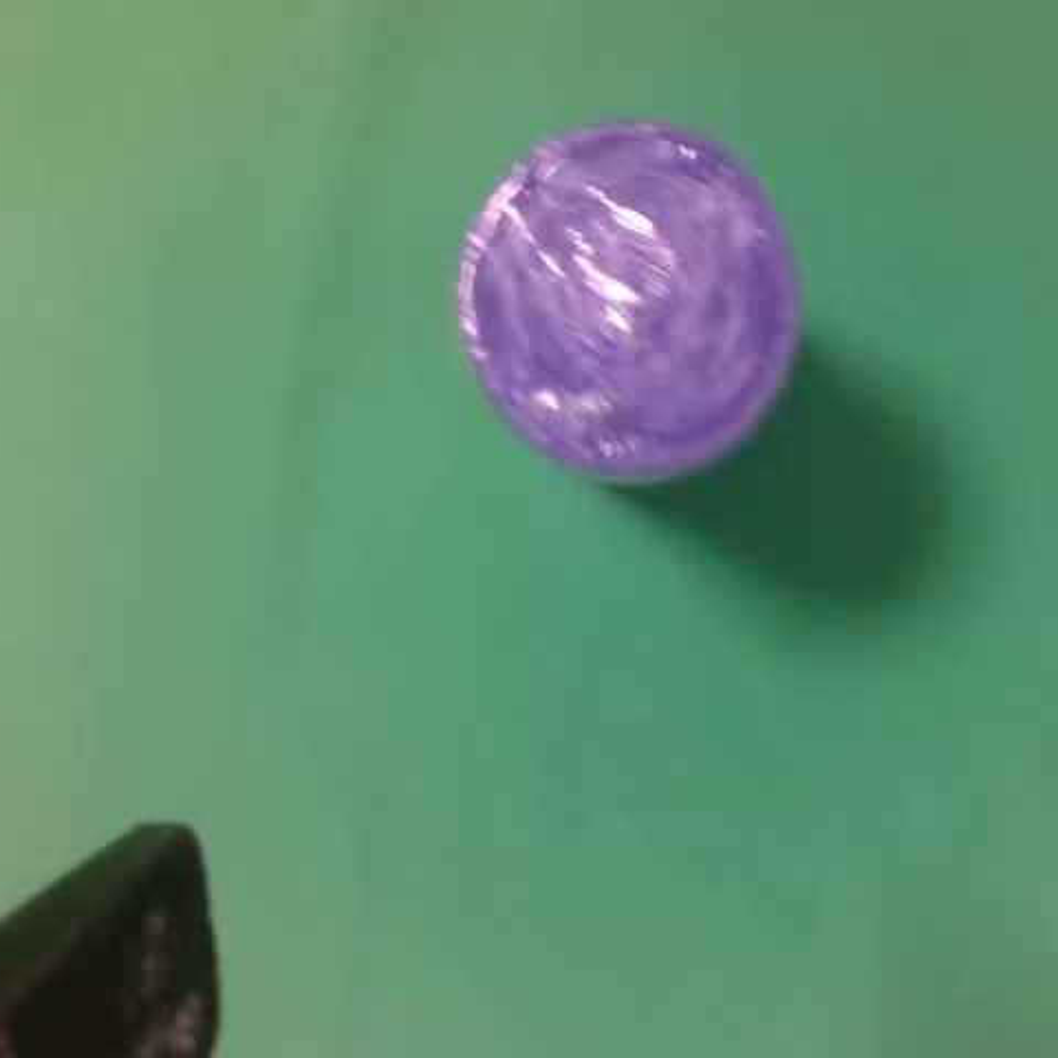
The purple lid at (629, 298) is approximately 2.4 in in width.
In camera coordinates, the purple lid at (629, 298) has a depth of 9.6 in.
